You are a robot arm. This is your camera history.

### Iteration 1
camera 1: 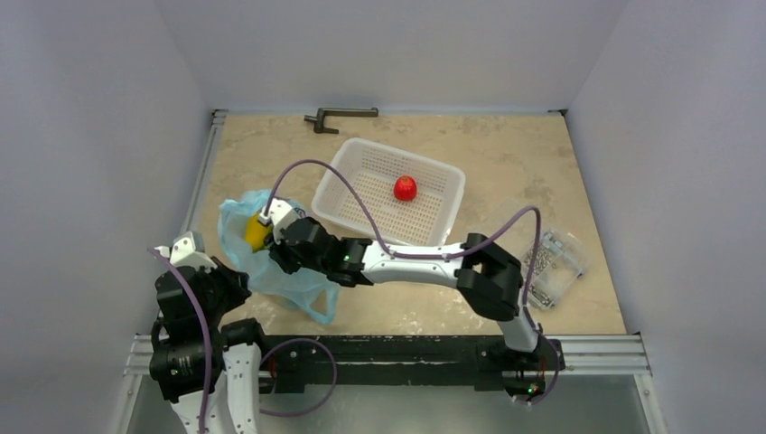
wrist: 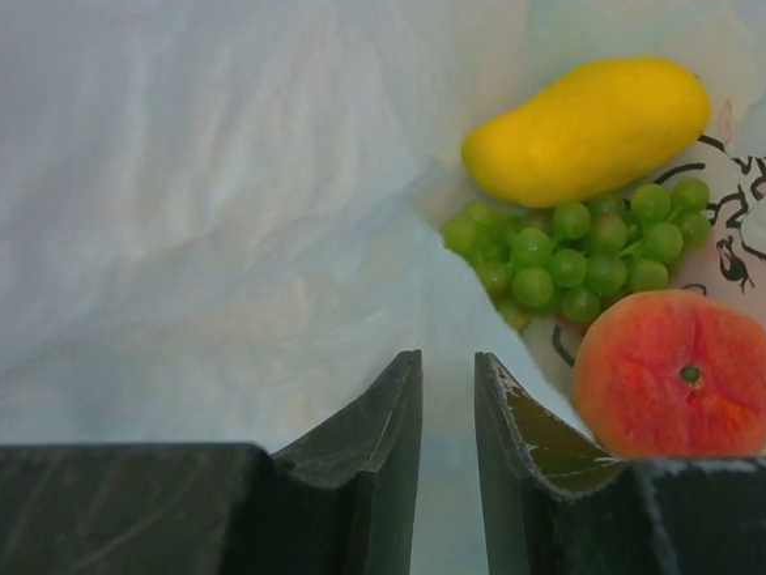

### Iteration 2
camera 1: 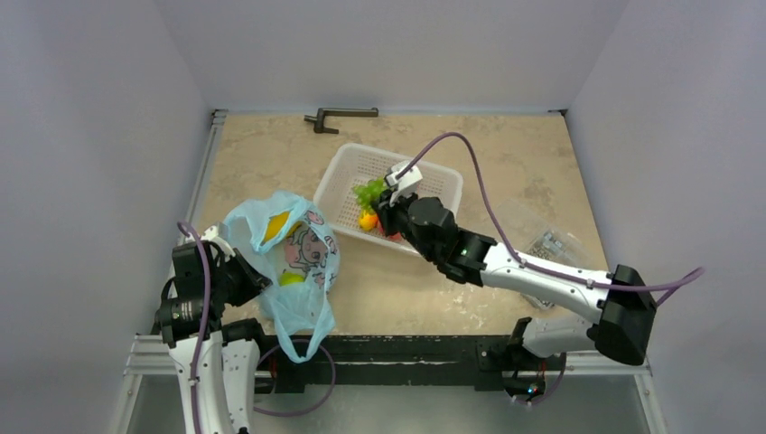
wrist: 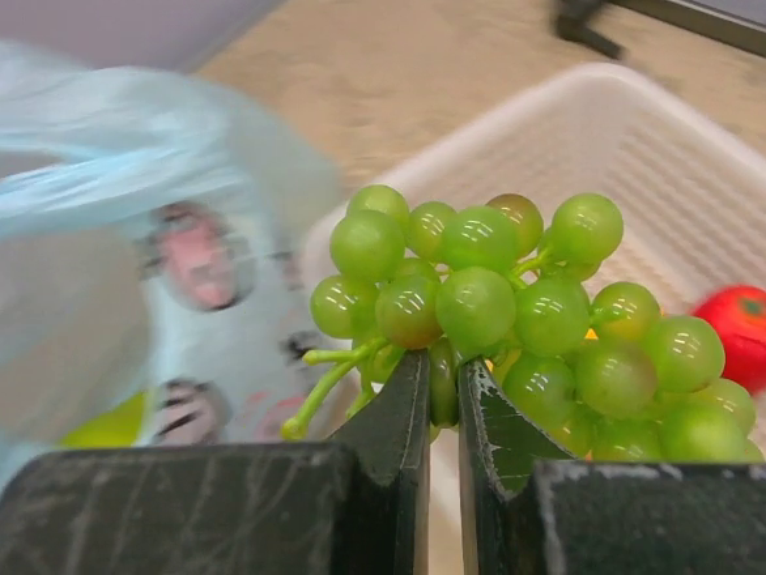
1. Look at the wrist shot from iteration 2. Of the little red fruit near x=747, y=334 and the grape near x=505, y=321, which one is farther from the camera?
The little red fruit.
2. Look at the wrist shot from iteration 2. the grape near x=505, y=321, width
My estimate is 1.8 cm.
